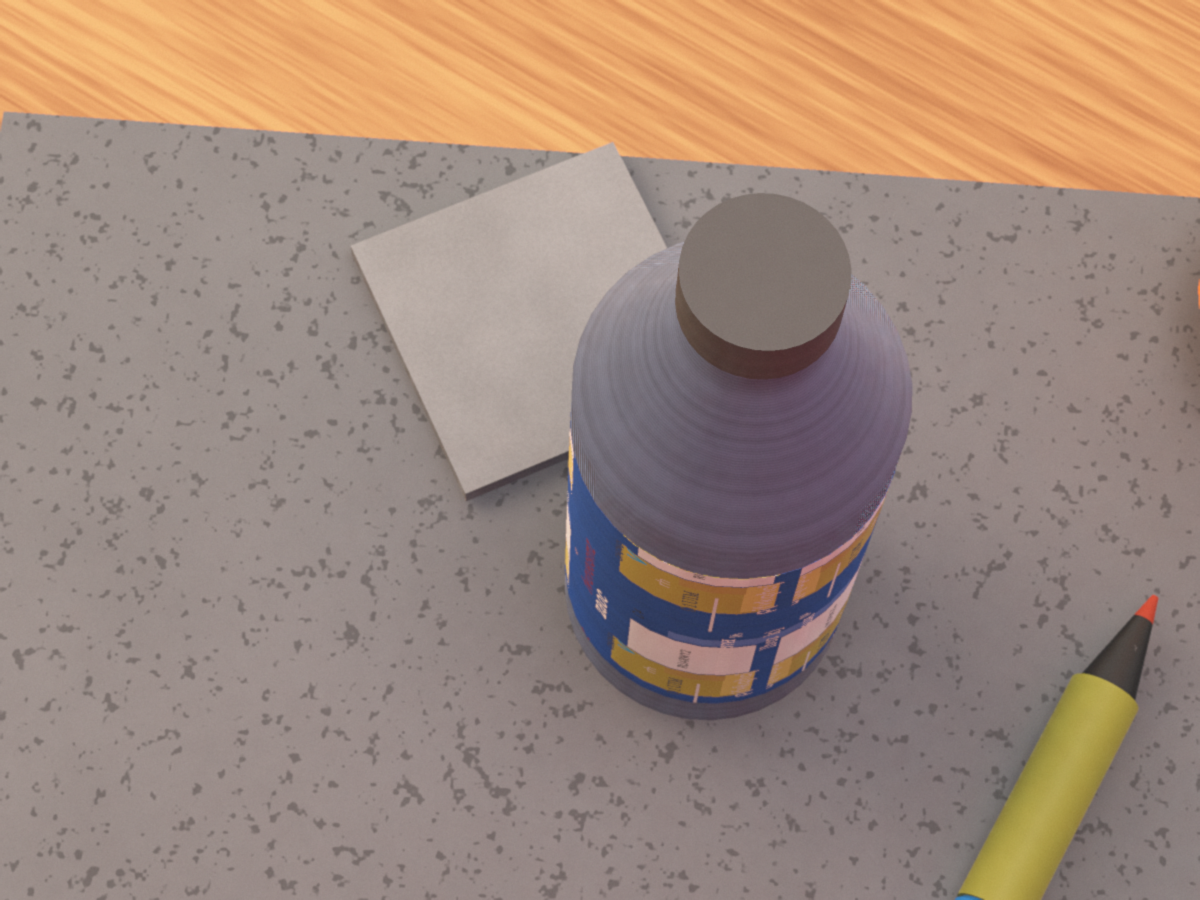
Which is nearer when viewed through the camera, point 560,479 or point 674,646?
point 674,646

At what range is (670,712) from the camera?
1.993ft

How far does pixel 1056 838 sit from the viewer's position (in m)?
0.586

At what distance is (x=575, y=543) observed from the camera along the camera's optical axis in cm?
56.1

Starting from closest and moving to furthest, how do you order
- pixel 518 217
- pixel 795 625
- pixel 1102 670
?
pixel 795 625 → pixel 1102 670 → pixel 518 217

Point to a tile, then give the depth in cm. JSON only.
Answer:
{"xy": [506, 307], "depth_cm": 64.0}

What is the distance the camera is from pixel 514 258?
2.114 feet

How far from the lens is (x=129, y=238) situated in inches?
25.59

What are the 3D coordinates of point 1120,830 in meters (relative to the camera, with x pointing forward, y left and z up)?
(0.603, -0.119, -0.087)

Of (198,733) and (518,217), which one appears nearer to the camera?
(198,733)

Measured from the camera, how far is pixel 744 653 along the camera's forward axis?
560 mm

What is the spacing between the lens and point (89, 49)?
26.34 inches

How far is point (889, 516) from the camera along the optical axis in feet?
2.062

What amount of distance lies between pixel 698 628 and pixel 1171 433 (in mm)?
157

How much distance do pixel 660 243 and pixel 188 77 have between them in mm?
128

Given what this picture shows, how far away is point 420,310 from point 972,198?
141 mm

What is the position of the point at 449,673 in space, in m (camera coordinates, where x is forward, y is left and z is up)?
(0.612, 0.035, -0.052)

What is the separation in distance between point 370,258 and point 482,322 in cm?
3.2
